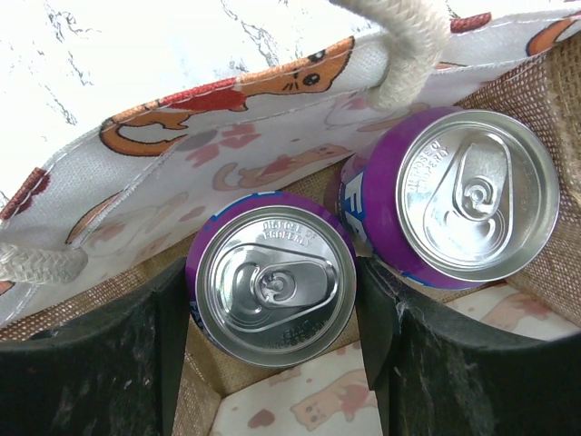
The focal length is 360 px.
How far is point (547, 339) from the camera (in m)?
0.162
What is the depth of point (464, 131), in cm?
11.1
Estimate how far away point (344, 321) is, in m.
0.124
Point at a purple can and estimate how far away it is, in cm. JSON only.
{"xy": [270, 281], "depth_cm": 11.9}
